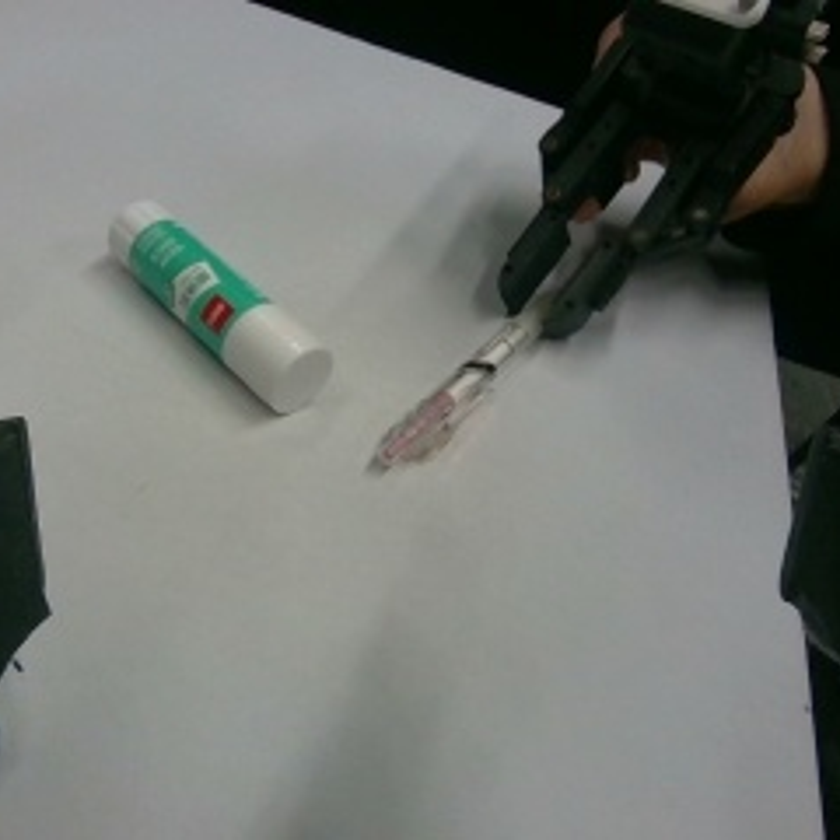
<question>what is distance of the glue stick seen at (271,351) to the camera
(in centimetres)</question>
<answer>It's about 23.2cm away.</answer>
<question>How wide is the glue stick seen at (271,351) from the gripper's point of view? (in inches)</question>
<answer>Somewhere near 0.9in.</answer>
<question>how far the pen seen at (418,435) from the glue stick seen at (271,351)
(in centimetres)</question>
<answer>Straight line: 5.4cm.</answer>
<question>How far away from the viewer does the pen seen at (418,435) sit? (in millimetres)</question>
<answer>About 245mm.</answer>
